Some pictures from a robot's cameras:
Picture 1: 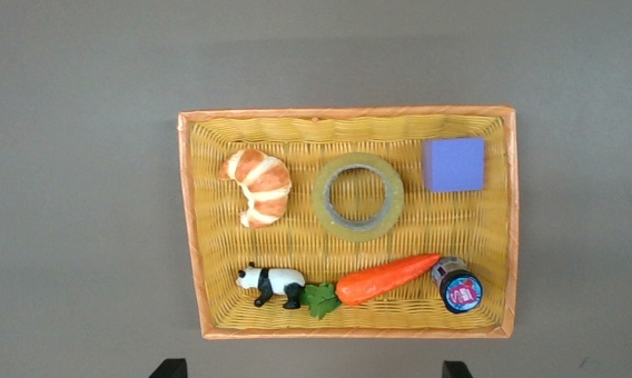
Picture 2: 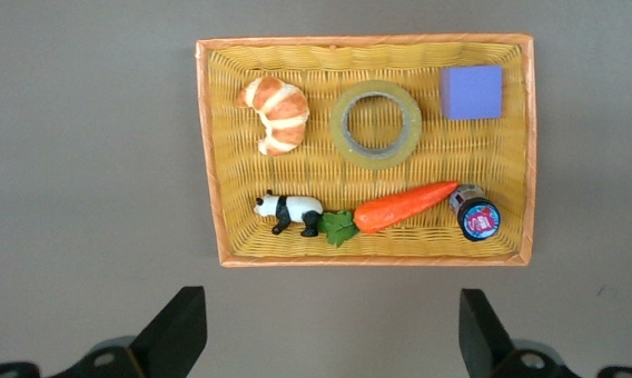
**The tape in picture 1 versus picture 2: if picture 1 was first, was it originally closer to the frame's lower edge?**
Yes.

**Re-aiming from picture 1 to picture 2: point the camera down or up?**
Down.

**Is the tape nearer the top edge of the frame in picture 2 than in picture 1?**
Yes.

